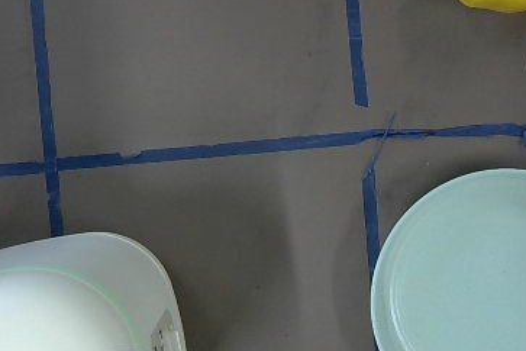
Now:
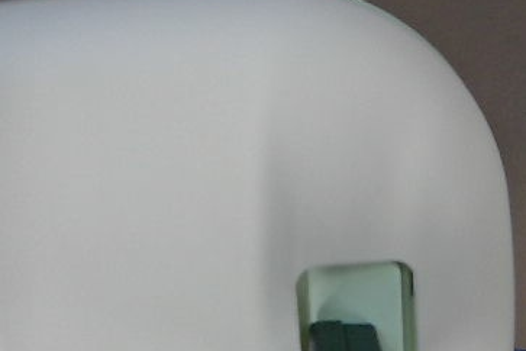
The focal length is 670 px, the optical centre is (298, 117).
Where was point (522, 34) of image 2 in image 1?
[240, 238]
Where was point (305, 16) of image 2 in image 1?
[23, 287]
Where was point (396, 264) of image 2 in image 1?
out of view
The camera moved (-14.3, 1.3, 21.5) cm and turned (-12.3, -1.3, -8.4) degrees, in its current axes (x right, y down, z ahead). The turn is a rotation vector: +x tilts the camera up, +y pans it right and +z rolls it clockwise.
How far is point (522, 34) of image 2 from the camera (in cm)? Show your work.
In image 1: (240, 238)
Lens distortion: small
Corrected for the turn = (240, 238) rotated by (12.3, 1.3, 8.4) degrees = (250, 85)
Disparity in x = 250 - 522 = -272 px
Pixels from centre = 250 - 298 = -48 px
Depth = (focal length * move right - pixels from centre * move ahead) / disparity = (670 * (-14.3) - (-48) * 21.5) / (-272) = (-9581 - (-1032)) / (-272) = -8549 / (-272) = 31.4 cm
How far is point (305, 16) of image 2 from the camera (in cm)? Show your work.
In image 1: (23, 287)
Lens distortion: small
Corrected for the turn = (23, 287) rotated by (12.3, 1.3, 8.4) degrees = (36, 100)
Disparity in x = 36 - 305 = -269 px
Pixels from centre = 36 - 298 = -262 px
Depth = (focal length * move right - pixels from centre * move ahead) / disparity = (670 * (-14.3) - (-262) * 21.5) / (-269) = (-9581 - (-5633)) / (-269) = -3948 / (-269) = 14.7 cm
